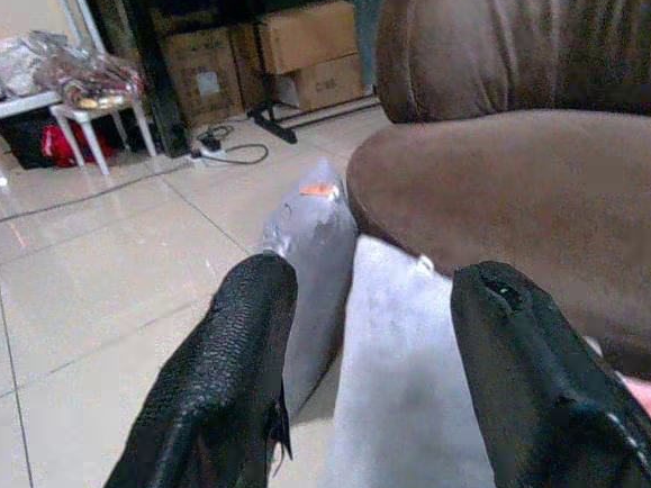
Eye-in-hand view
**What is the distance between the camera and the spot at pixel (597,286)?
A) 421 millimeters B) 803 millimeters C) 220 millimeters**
A

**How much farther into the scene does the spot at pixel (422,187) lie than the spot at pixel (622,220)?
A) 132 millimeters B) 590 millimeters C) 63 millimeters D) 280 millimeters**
A

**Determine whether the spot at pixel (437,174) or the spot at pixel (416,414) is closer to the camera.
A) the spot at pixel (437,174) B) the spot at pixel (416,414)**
B

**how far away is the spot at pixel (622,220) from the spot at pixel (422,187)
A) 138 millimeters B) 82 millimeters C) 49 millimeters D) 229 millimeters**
D

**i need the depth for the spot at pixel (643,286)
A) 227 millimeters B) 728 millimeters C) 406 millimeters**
C

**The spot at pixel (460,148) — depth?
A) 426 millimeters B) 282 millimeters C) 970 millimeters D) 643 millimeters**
D

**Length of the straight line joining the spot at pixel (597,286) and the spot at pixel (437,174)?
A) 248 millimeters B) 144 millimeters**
A

